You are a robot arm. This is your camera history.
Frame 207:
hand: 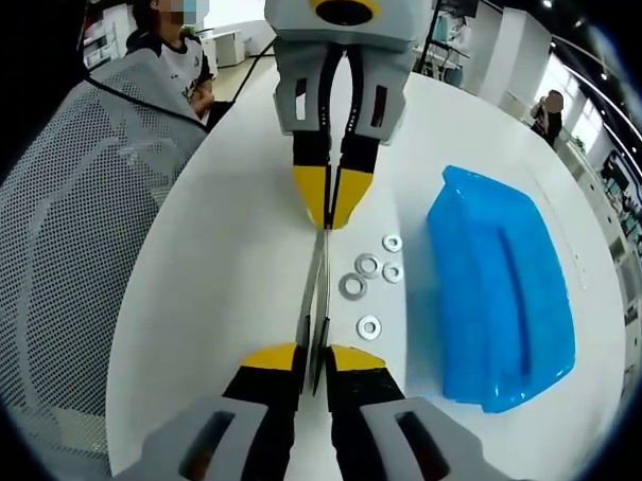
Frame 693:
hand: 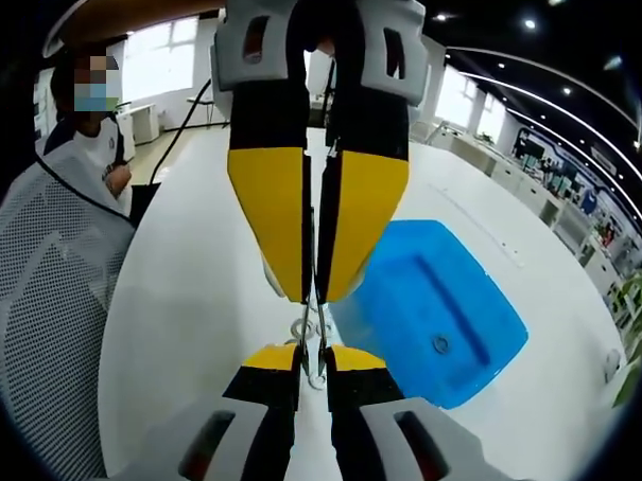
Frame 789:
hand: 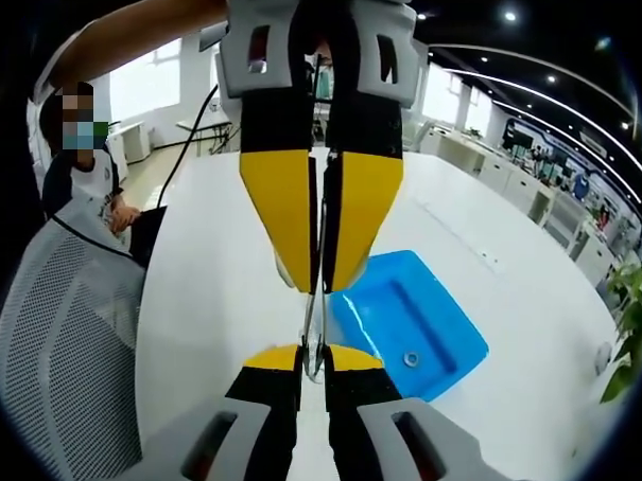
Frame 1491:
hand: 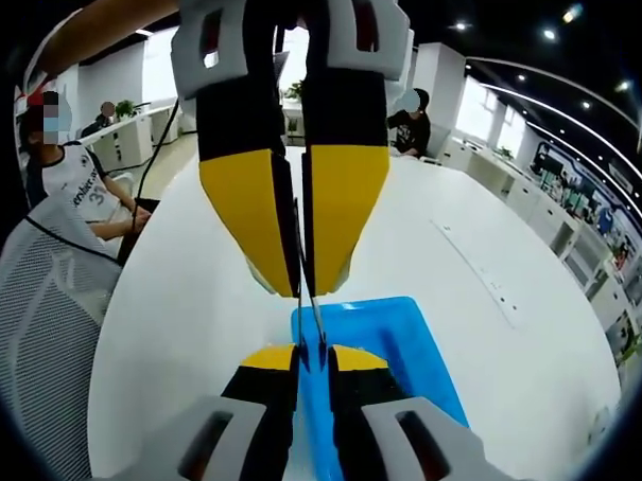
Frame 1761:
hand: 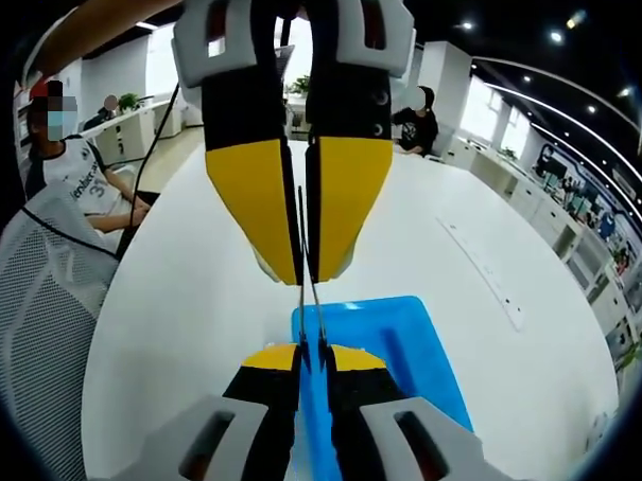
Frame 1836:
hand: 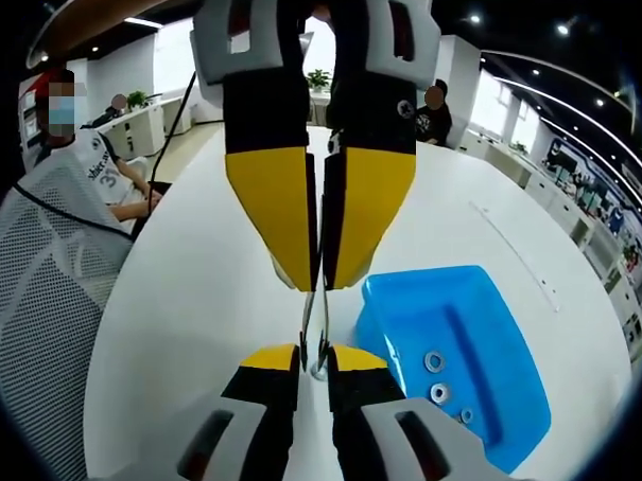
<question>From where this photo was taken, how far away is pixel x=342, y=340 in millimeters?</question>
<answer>Around 160 millimeters.</answer>
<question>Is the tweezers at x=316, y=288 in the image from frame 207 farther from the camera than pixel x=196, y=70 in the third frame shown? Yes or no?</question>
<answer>No.</answer>
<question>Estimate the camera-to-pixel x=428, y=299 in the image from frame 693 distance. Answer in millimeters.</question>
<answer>Around 206 millimeters.</answer>
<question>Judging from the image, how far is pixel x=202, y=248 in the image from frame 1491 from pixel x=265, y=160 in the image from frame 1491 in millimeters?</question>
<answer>Around 287 millimeters.</answer>
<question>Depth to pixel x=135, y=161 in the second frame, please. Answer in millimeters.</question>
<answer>Around 2212 millimeters.</answer>
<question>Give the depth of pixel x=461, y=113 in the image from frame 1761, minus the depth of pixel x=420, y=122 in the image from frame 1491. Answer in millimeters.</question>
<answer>1646 millimeters.</answer>
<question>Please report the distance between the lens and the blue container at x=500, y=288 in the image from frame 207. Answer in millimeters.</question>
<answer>Around 147 millimeters.</answer>
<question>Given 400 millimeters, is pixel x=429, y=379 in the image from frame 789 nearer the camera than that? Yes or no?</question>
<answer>Yes.</answer>
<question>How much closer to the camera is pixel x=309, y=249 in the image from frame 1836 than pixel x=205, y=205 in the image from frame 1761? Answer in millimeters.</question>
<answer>285 millimeters.</answer>
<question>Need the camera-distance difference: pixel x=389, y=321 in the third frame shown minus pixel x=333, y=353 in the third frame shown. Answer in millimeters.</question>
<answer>Around 152 millimeters.</answer>
